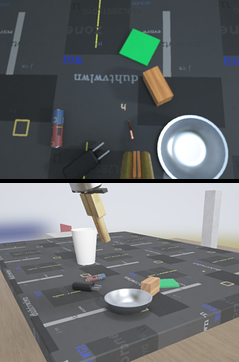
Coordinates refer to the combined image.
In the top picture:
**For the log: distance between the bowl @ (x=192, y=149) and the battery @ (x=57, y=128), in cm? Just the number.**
18.3

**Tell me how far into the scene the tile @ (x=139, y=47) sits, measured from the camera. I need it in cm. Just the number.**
30.5

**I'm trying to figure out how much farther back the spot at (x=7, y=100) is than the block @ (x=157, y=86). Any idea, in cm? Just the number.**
5.3

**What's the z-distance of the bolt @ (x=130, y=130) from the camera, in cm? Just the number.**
27.4

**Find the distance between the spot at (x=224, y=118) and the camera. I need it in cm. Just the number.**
26.7

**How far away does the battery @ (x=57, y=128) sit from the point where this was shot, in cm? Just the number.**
27.7

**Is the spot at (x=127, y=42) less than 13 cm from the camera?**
Nope

